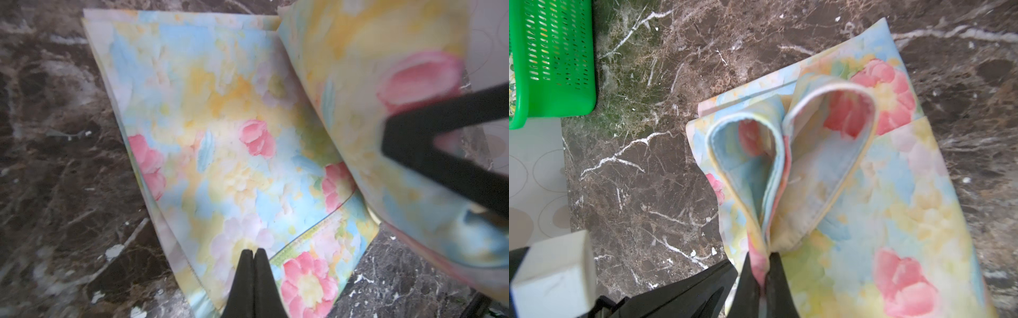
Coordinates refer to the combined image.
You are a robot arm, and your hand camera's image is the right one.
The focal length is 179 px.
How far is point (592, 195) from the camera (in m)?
0.369
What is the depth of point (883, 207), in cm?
13.7
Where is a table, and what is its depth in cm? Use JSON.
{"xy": [633, 179], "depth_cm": 30.2}
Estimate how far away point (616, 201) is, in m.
0.329
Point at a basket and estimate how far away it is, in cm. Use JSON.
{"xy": [553, 55], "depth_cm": 27.1}
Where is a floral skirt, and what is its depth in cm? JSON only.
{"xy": [895, 193], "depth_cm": 13.4}
